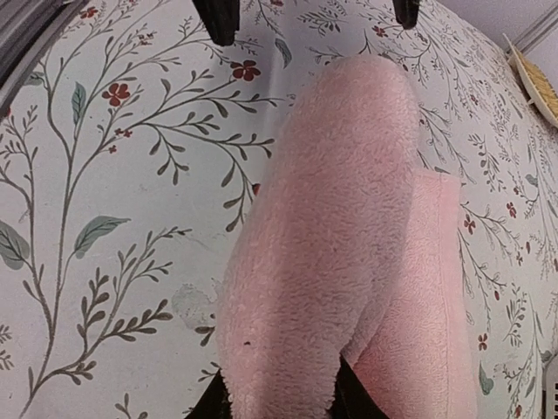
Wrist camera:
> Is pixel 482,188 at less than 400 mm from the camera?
yes
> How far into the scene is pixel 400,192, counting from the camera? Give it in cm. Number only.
8.7
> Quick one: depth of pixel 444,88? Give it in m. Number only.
0.242
